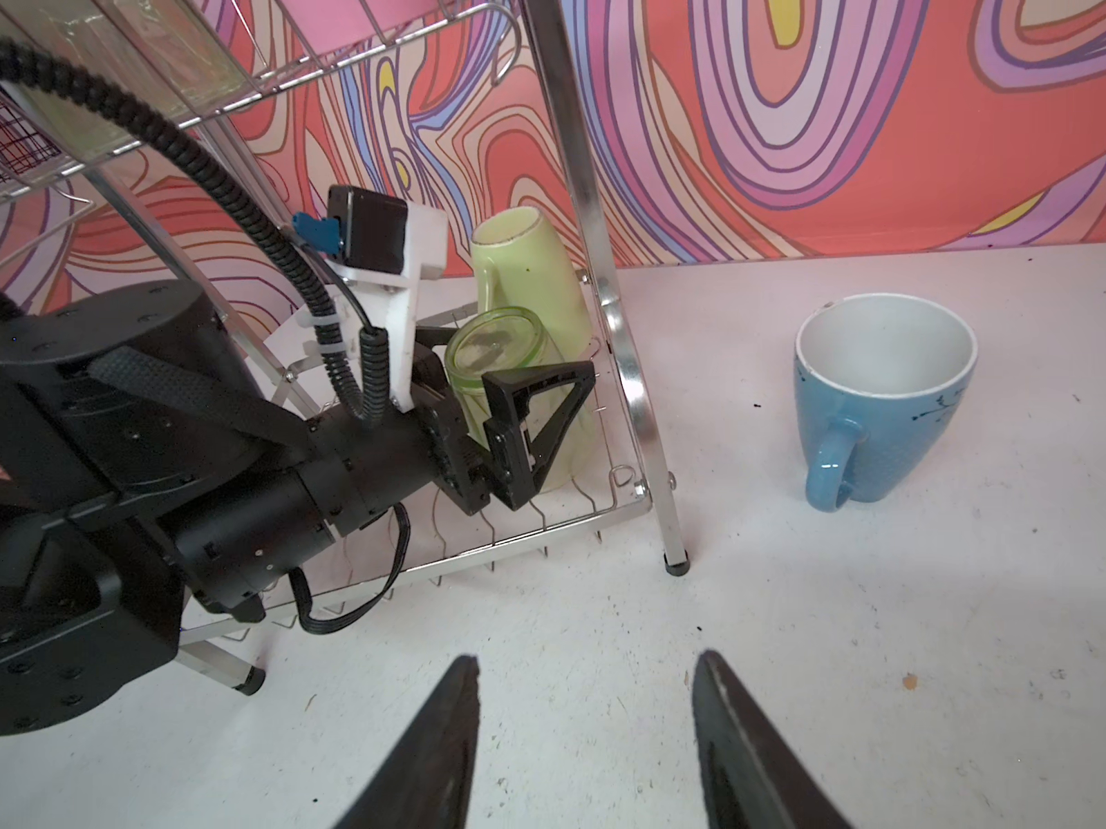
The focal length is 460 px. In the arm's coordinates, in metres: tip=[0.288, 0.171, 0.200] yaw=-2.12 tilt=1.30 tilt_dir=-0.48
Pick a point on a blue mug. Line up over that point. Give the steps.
Blue mug: at (883, 349)
Spot straight below the gripper: (674, 828)
Gap right in the image: about 0.169 m
Gap up in the image: about 0.197 m
Image right, in the arm's axes = (cos(yaw), sin(yaw)) = (cos(-2.12), sin(-2.12)) = (-0.522, -0.853)
Image up, in the arm's axes = (-sin(yaw), cos(yaw)) = (0.853, -0.522)
Move = gap right * image right + gap up * image up = 0.169 * (-0.522, -0.853) + 0.197 * (0.853, -0.522) = (0.080, -0.247) m
Goal = tip + move = (0.288, 0.171) + (0.080, -0.247) = (0.368, -0.076) m
Distance to move = sqrt(0.080^2 + (-0.247)^2) = 0.260 m
Already lined up (within 0.02 m)? 0.260 >= 0.02, so no
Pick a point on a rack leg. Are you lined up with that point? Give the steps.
Rack leg: at (579, 170)
Spot straight below the gripper: (674, 828)
Gap right in the image: about 0.012 m (measured in the arm's xy plane; from this camera angle, the point appears left of the landing spot)
Gap up in the image: about 0.179 m
Image right, in the arm's axes = (cos(yaw), sin(yaw)) = (cos(-2.12), sin(-2.12)) = (-0.522, -0.853)
Image up, in the arm's axes = (-sin(yaw), cos(yaw)) = (0.853, -0.522)
Move = gap right * image right + gap up * image up = 0.012 * (-0.522, -0.853) + 0.179 * (0.853, -0.522) = (0.146, -0.104) m
Goal = tip + move = (0.288, 0.171) + (0.146, -0.104) = (0.434, 0.067) m
Distance to move = sqrt(0.146^2 + (-0.104)^2) = 0.179 m
Lined up (within 0.02 m)? 0.179 >= 0.02, so no
